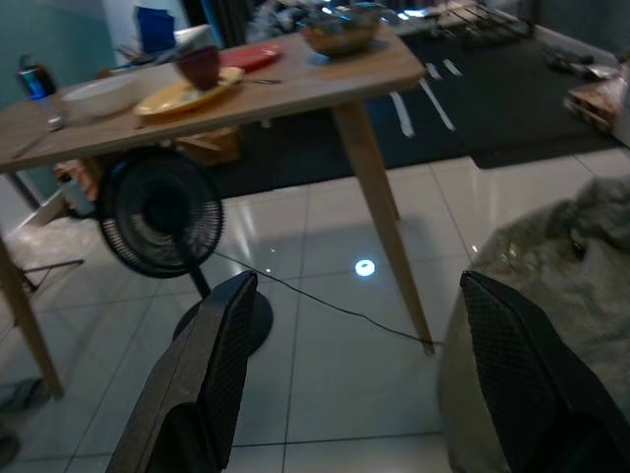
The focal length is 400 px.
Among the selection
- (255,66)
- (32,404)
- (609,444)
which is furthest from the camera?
(32,404)

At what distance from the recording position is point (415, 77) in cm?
59.6

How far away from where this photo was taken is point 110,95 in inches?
31.61

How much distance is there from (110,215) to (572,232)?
0.951 metres

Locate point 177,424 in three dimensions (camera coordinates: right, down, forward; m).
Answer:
(-0.022, 0.031, 0.064)

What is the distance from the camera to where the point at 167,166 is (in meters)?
0.913

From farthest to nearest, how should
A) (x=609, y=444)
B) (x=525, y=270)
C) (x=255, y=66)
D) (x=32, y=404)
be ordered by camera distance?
(x=32, y=404) > (x=255, y=66) > (x=525, y=270) > (x=609, y=444)

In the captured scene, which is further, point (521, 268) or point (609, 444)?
point (521, 268)

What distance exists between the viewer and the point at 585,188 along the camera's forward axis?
2.220 feet

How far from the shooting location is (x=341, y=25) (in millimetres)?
743

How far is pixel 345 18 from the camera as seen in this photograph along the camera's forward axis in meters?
0.743

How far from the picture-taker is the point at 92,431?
1.018 meters

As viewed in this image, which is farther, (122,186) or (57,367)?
(57,367)

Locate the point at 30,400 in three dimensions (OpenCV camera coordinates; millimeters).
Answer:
(-812, 472, 1120)

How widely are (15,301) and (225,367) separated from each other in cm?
112.4

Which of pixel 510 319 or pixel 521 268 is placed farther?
pixel 521 268

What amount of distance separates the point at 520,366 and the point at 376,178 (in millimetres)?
733

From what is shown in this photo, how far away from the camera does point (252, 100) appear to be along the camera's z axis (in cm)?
69.0

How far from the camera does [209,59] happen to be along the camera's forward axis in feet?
2.413

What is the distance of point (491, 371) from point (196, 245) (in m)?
0.937

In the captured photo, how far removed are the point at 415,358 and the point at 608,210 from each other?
1.826 ft

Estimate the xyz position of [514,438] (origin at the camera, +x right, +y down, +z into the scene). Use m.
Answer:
(0.040, 0.042, 0.082)

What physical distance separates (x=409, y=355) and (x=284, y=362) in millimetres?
328
